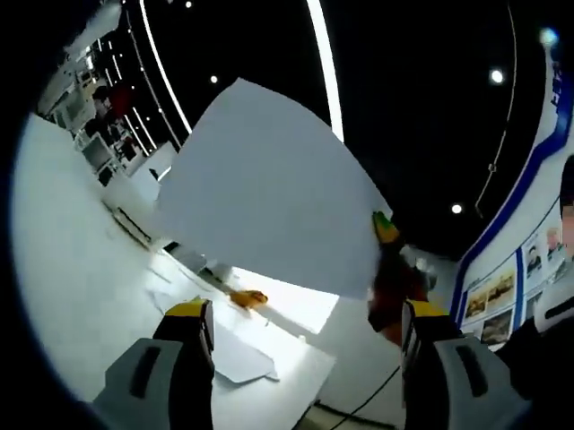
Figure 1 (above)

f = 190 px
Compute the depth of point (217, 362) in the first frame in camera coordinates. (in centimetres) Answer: around 24 centimeters
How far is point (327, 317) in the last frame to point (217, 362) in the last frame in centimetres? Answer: around 219 centimeters
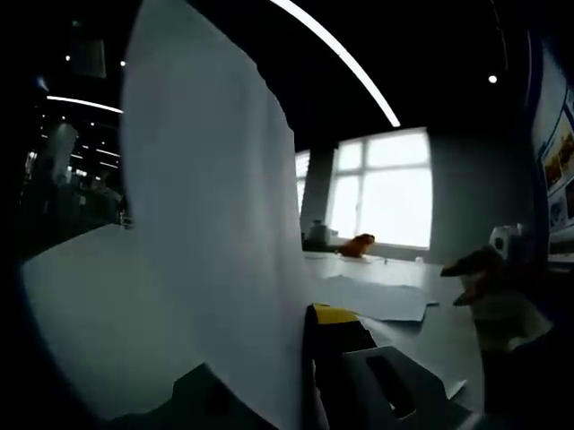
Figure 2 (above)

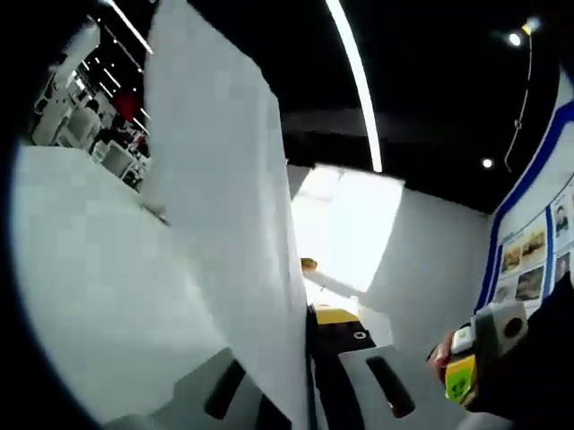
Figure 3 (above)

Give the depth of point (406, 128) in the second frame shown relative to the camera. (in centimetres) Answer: around 239 centimeters
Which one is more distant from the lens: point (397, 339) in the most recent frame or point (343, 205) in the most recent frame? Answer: point (343, 205) in the most recent frame
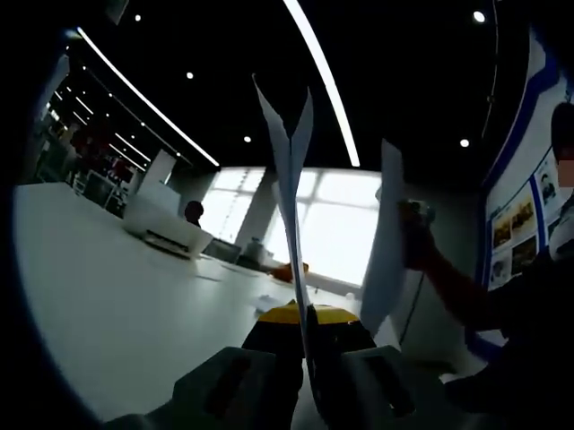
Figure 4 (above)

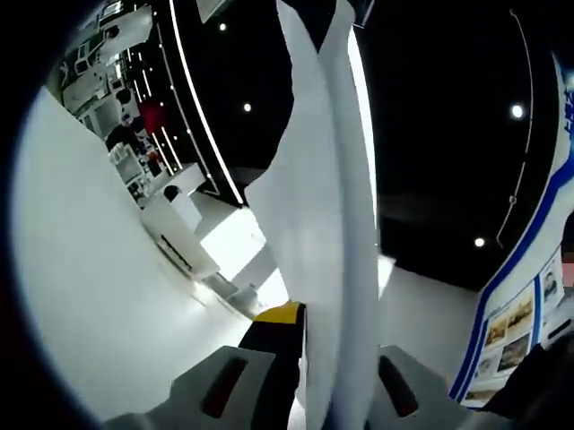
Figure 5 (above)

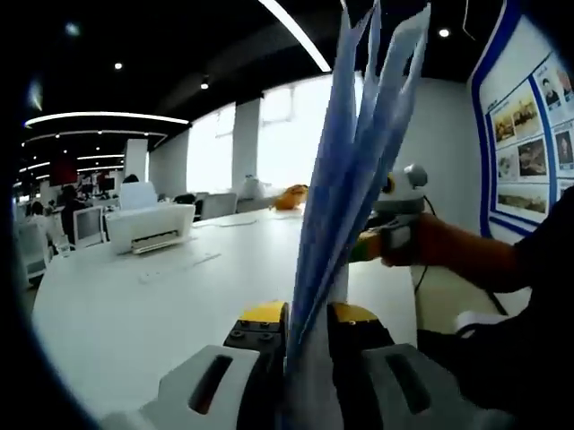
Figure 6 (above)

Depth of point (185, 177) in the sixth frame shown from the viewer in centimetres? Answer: around 388 centimeters
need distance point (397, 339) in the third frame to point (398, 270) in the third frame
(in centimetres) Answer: around 92 centimeters
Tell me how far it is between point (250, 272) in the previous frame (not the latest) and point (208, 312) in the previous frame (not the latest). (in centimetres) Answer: around 291 centimeters
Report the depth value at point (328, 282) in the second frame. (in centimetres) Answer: around 52 centimeters
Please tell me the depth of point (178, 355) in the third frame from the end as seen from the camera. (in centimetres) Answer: around 11 centimeters
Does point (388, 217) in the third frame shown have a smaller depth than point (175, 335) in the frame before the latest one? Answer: no
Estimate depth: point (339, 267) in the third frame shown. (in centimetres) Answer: around 247 centimeters
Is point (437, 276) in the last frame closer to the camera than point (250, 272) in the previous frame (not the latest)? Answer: yes
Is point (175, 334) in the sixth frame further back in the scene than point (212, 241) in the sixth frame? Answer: no
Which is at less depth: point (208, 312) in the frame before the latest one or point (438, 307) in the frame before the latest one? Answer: point (208, 312) in the frame before the latest one
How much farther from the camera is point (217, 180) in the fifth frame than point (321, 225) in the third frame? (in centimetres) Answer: 216 centimeters
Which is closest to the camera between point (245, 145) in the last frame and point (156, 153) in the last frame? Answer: point (245, 145) in the last frame
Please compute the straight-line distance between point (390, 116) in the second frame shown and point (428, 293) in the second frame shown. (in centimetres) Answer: around 237 centimeters
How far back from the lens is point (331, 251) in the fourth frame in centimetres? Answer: around 258 centimeters
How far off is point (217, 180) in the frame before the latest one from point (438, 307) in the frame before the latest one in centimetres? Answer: around 586 centimeters
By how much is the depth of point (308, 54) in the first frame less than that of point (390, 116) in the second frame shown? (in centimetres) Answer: 44 centimeters
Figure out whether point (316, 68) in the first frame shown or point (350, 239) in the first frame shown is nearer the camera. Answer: point (350, 239) in the first frame shown
